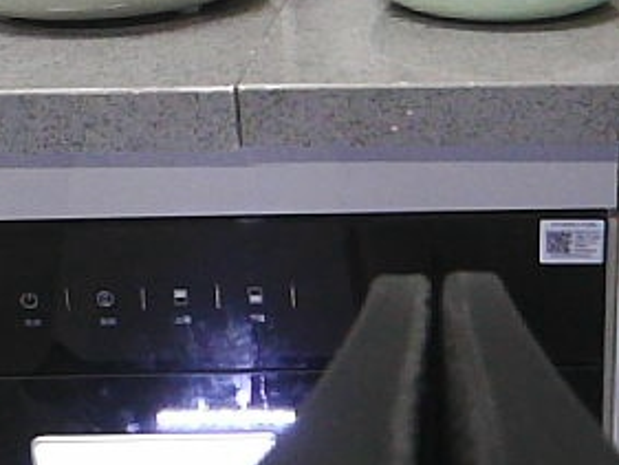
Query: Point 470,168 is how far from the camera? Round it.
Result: Around 70 centimeters.
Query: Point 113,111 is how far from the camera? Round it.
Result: Around 65 centimeters.
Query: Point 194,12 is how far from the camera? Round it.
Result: Around 79 centimeters.
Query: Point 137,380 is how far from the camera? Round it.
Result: Around 75 centimeters.
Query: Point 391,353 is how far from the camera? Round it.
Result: Around 10 centimeters.
